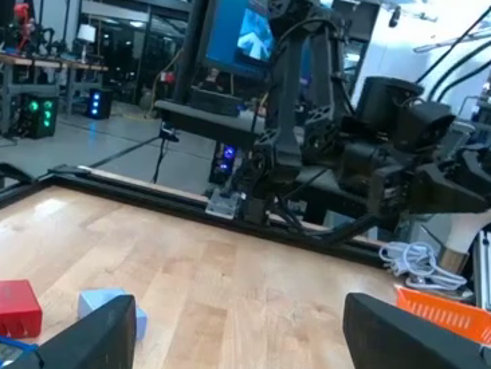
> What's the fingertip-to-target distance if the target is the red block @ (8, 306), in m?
I estimate 0.31 meters.
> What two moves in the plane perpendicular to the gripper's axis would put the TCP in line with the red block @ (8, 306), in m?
Shift 0.17 meters left and 0.13 meters down.
